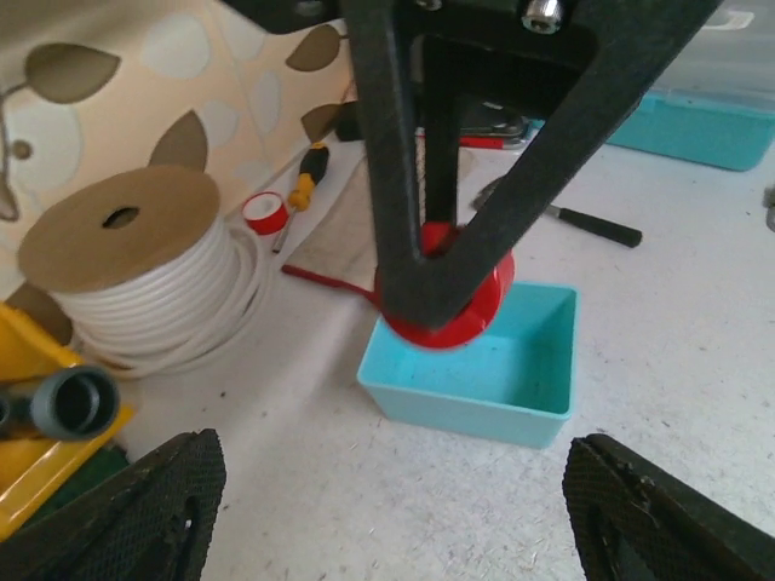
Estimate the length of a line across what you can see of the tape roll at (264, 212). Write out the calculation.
Real span ≈ 4.7 cm
Edges: (247, 222), (283, 204)
Span in pixels = √((283 - 247)² + (222 - 204)²) = 40 px
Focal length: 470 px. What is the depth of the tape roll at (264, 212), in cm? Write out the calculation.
Depth = focal length × real span / span in pixels = 470 × 4.7 / 40 = 55.2 cm
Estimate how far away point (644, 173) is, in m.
0.523
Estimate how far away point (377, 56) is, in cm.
8.6
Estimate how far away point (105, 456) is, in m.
0.378
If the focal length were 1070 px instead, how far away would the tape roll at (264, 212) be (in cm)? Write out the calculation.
Depth = focal length × real span / span in pixels = 1070 × 4.7 / 40 = 125.7 cm
